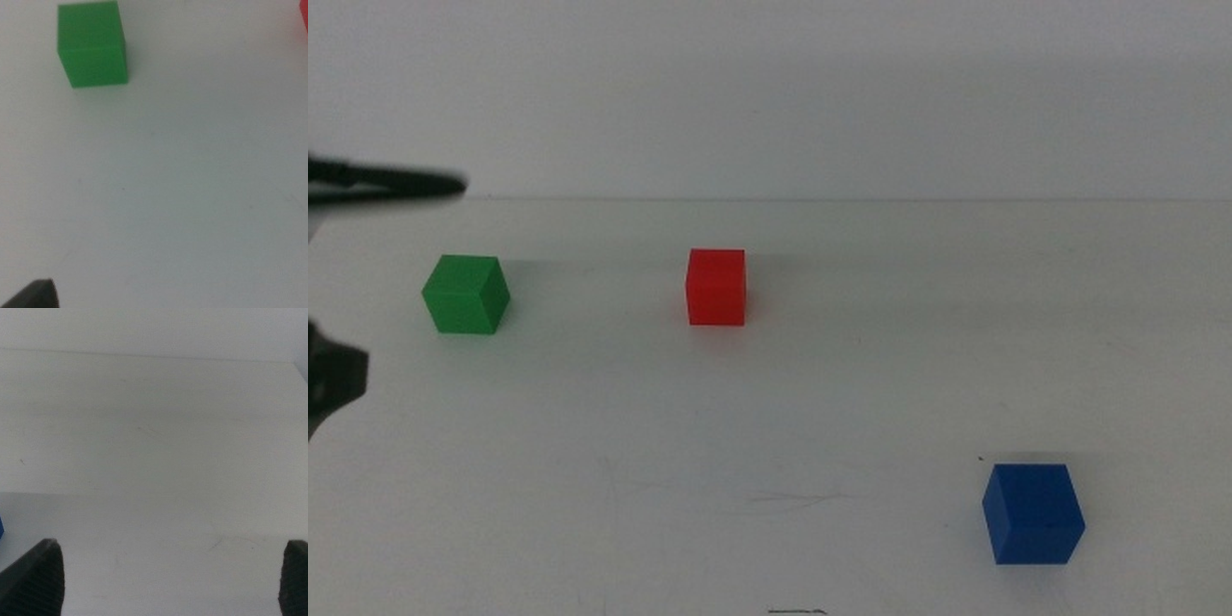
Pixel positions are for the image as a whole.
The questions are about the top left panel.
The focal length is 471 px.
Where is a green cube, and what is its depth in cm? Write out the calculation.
Location: (93, 42)
Edge pixels: (57, 47), (123, 41)
Size in the image = √((123 - 57)² + (47 - 41)²) = 66 px
Actual size ≈ 5.4 cm
Distance from the camera = focal length · actual size / size in the image = 471 · 5.4 / 66 = 38.5 cm
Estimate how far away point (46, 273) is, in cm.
35.9
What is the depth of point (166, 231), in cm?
37.1
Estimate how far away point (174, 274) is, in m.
0.356
